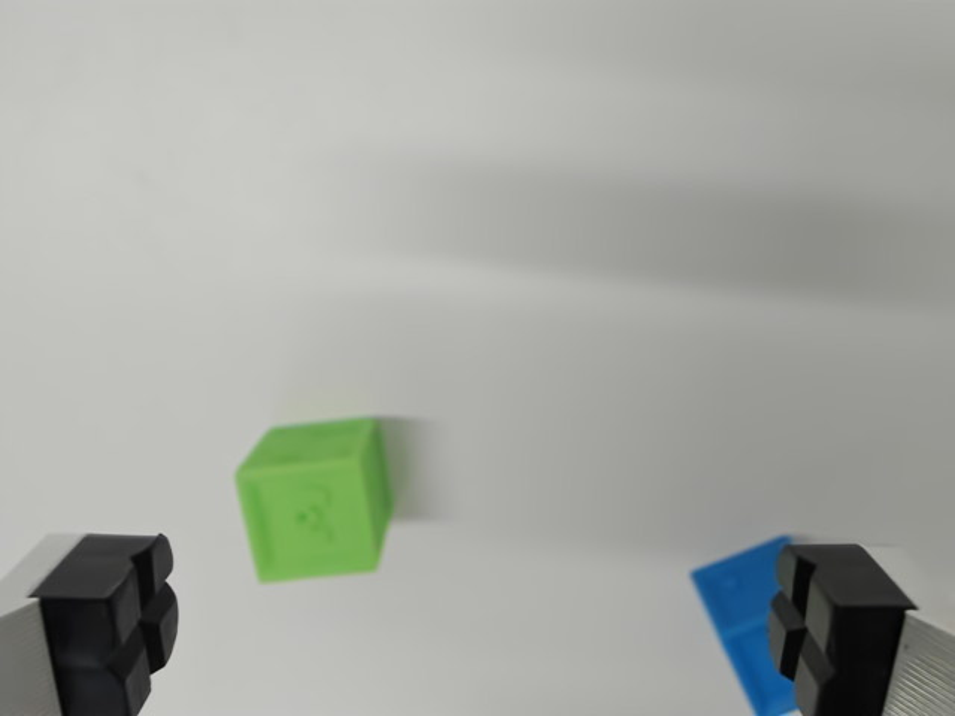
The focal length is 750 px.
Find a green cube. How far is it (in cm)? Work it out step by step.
Location: (314, 481)
Endpoints: (307, 425), (323, 575)
Span in pixels = √((323 − 307)² + (575 − 425)²) = 151 px
Actual span ≈ 7.2 cm
Depth = focal length × actual span / span in pixels = 750 × 7.2 / 151 = 35.8 cm
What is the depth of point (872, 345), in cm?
35.7
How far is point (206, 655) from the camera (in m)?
0.411
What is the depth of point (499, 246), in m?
0.347
